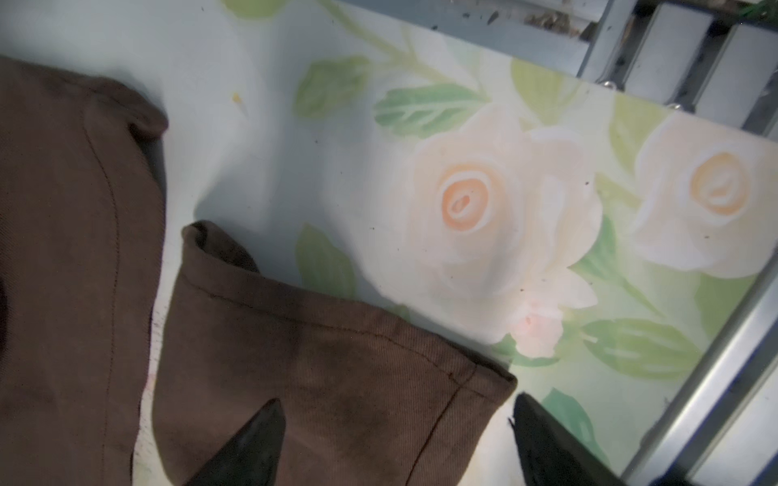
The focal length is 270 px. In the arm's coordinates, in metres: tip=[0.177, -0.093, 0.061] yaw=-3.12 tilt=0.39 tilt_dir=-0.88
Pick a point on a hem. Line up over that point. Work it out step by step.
Hem: at (337, 319)
Spot straight below the gripper: (411, 343)
Error right in the picture ≈ -0.035 m
Error up in the picture ≈ 0.011 m
Picture right, in the arm's axes = (cos(yaw), sin(yaw)) = (cos(-3.12), sin(-3.12)) = (-1.000, -0.022)
Picture up, in the arm's axes = (-sin(yaw), cos(yaw)) = (0.022, -1.000)
Move = error right × picture right + error up × picture up = -0.035 × (-1.000, -0.022) + 0.011 × (0.022, -1.000) = (0.035, -0.010) m
Target = tip + move = (0.177, -0.093) + (0.035, -0.010) = (0.212, -0.103) m
Distance to move = √(0.035² + (-0.010)²) = 0.036 m
Already lined up (within 0.02 m)? 0.036 ≥ 0.02, so no
